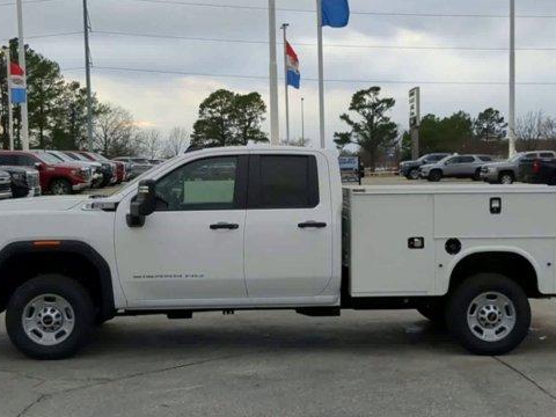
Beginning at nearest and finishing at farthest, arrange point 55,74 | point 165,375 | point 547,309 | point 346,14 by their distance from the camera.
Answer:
1. point 165,375
2. point 547,309
3. point 346,14
4. point 55,74

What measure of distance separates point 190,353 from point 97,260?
1288 mm

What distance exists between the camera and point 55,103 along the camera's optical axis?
6717 centimetres

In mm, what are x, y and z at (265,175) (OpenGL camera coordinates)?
(-111, 300, -6623)

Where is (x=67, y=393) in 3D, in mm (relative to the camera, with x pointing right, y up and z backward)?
(-1616, -1420, -5612)

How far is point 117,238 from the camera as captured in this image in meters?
6.39

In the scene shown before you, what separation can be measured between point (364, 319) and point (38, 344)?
369 centimetres

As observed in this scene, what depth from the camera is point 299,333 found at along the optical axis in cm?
775

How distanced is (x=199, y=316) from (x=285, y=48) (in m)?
22.7

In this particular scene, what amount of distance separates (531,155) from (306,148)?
3148cm

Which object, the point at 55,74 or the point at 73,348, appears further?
the point at 55,74

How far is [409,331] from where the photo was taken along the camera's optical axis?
7774 mm

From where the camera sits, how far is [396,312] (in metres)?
8.83

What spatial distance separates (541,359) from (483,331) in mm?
555

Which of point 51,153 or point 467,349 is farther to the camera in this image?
point 51,153

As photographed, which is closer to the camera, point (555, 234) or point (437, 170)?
point (555, 234)

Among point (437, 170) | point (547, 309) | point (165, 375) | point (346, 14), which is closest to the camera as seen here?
point (165, 375)

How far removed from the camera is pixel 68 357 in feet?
21.6

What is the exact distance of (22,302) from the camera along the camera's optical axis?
6447 millimetres

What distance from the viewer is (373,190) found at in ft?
21.6

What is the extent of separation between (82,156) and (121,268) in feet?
102

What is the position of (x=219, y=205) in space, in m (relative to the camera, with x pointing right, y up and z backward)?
(-0.52, 0.03, -6.51)

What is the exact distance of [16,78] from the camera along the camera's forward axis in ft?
109
